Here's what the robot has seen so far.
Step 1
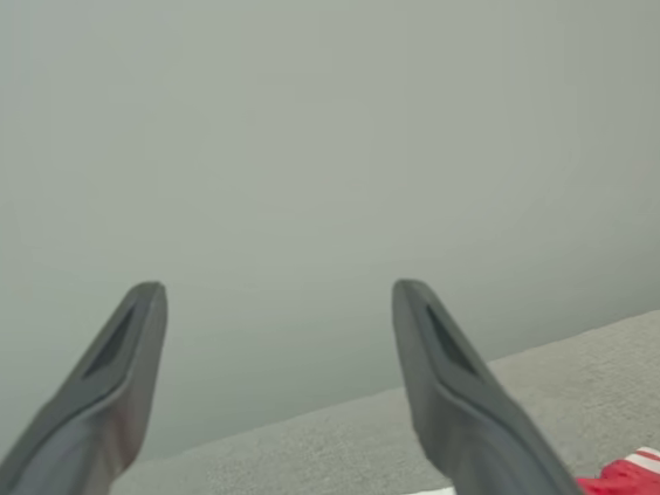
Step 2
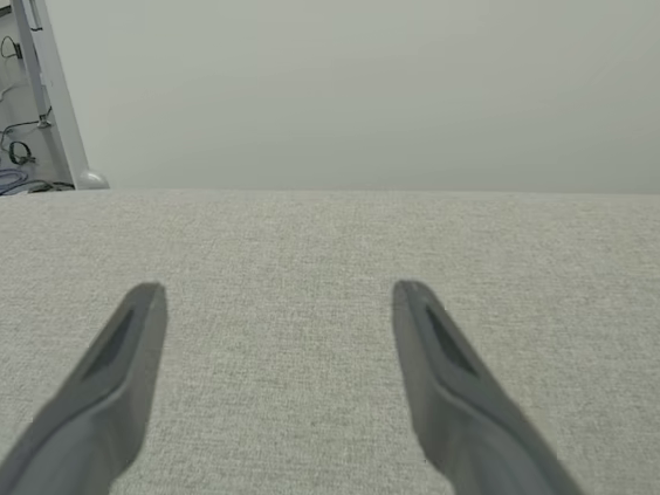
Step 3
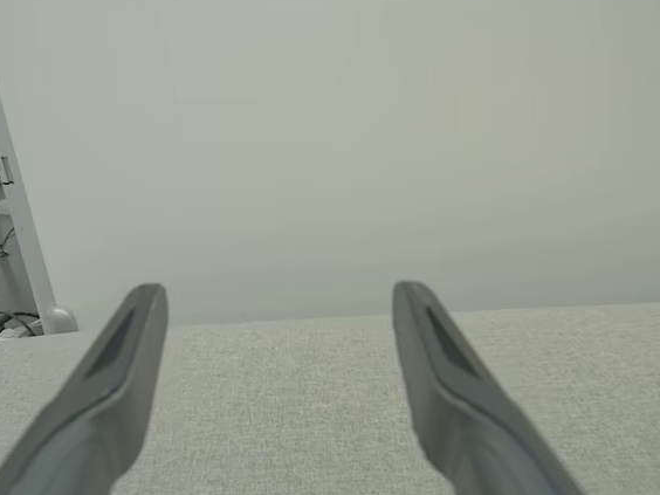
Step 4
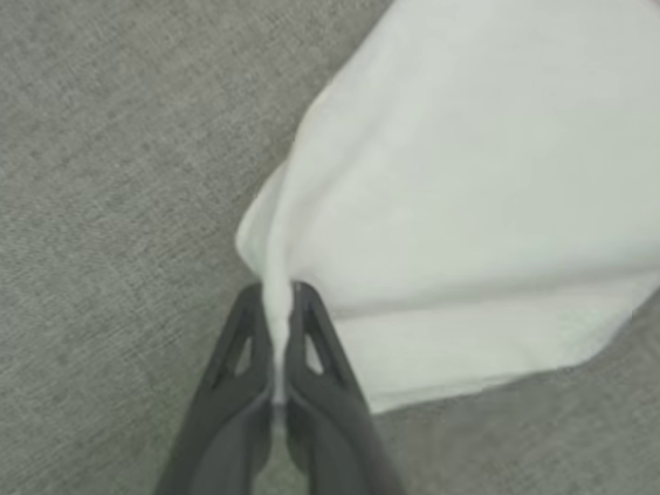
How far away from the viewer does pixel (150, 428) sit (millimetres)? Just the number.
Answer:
123
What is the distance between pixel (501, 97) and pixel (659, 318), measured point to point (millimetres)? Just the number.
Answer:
59
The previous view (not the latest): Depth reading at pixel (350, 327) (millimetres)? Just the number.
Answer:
463
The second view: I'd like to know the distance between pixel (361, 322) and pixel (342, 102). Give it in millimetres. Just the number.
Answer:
393
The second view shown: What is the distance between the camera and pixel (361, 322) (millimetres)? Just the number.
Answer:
276
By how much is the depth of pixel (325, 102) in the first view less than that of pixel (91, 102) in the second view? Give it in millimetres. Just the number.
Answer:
102
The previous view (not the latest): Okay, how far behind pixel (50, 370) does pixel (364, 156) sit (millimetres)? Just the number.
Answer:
237
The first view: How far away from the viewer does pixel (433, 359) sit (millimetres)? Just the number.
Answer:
87
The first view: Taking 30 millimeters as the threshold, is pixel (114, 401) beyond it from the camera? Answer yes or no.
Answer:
yes
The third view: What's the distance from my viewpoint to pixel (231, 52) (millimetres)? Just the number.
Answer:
596
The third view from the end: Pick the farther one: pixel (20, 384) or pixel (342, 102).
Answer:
pixel (342, 102)
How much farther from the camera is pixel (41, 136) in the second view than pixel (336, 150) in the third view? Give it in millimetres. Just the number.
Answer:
845
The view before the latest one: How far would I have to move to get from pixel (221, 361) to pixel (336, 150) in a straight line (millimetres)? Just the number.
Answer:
313
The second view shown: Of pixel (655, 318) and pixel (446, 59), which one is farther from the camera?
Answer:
pixel (446, 59)
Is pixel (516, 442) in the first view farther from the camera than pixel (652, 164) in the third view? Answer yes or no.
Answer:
no
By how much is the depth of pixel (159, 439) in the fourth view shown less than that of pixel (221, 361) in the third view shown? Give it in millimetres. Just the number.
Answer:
284
